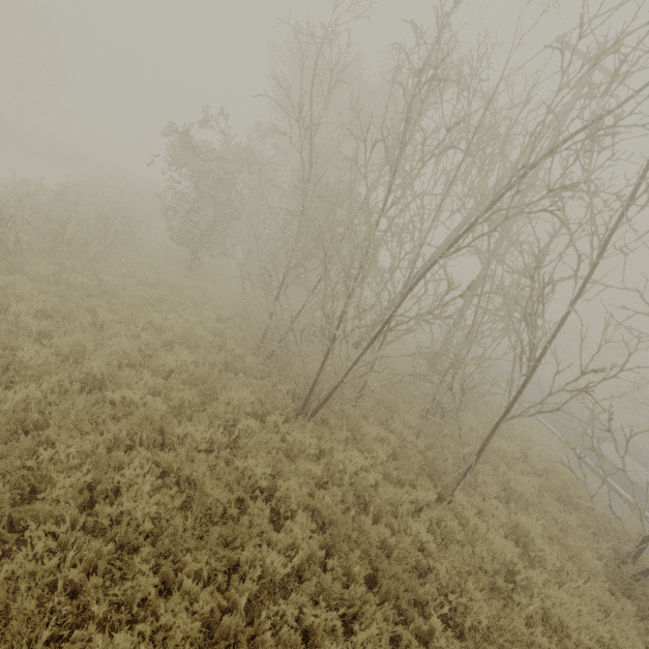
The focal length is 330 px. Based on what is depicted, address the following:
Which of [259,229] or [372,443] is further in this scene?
[259,229]

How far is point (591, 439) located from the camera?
6.73 metres

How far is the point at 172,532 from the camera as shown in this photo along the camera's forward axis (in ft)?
13.9

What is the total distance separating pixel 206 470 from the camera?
17.2 ft

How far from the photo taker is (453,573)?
17.9ft

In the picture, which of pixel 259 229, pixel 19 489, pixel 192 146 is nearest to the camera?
pixel 19 489

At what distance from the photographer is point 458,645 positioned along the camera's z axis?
4250 millimetres

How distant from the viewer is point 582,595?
18.3 ft

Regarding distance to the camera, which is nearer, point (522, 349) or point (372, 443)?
point (522, 349)

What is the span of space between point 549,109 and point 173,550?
7.67 metres

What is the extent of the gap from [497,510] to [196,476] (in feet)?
21.0

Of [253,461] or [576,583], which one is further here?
[576,583]

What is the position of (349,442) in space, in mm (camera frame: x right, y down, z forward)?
(563, 2699, 7574)

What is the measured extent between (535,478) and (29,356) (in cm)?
1184

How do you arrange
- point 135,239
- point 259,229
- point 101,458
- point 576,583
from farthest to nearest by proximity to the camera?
point 259,229
point 135,239
point 576,583
point 101,458

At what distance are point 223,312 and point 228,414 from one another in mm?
5756

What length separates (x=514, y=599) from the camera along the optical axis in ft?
17.0

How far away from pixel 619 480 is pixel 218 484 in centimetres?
1320

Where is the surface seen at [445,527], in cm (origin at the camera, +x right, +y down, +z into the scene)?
(236, 395, 645)

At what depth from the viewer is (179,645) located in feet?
11.4
